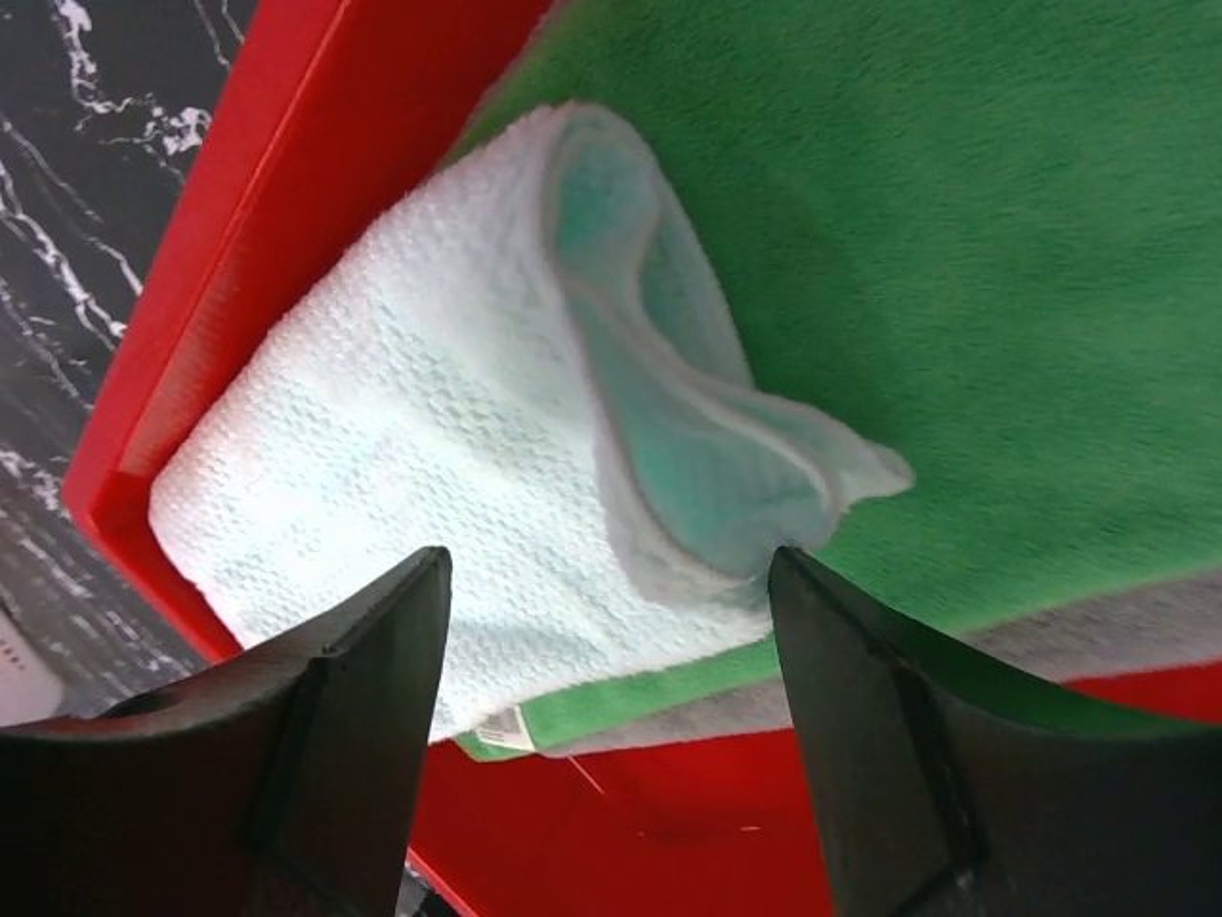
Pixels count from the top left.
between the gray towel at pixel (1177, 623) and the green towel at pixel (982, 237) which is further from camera the gray towel
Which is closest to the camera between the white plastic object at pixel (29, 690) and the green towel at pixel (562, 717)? the green towel
